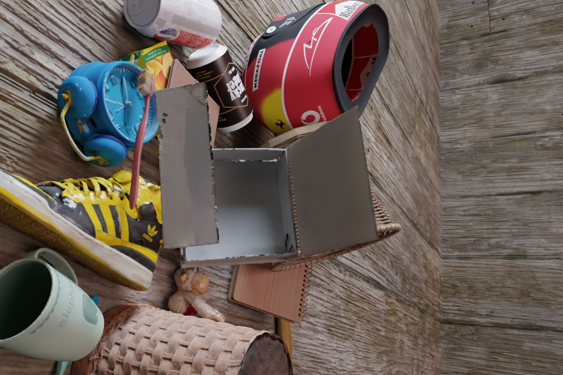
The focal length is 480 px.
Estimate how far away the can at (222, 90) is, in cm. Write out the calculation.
Edge pixels: (201, 48), (241, 128)
Physical size across the line of sight ~ 14.4 cm
Size in the image = sqrt((241 - 201)**2 + (128 - 48)**2) = 89 px
Distance from the camera = focal length * physical size / size in the image = 480 * 14.4 / 89 = 77.7 cm
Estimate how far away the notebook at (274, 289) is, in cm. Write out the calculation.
Edge pixels: (228, 292), (307, 292)
Physical size across the line of sight ~ 14.7 cm
Size in the image = 307 - 228 = 79 px
Distance from the camera = focal length * physical size / size in the image = 480 * 14.7 / 79 = 89.3 cm
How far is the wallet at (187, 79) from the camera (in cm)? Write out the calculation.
Edge pixels: (174, 59), (213, 146)
Physical size across the line of sight ~ 13.7 cm
Size in the image = sqrt((213 - 174)**2 + (146 - 59)**2) = 95 px
Distance from the camera = focal length * physical size / size in the image = 480 * 13.7 / 95 = 69.2 cm
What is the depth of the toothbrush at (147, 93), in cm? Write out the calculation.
Edge pixels: (144, 68), (134, 208)
Physical size across the line of sight ~ 16.0 cm
Size in the image = sqrt((144 - 134)**2 + (208 - 68)**2) = 140 px
Distance from the camera = focal length * physical size / size in the image = 480 * 16.0 / 140 = 54.9 cm
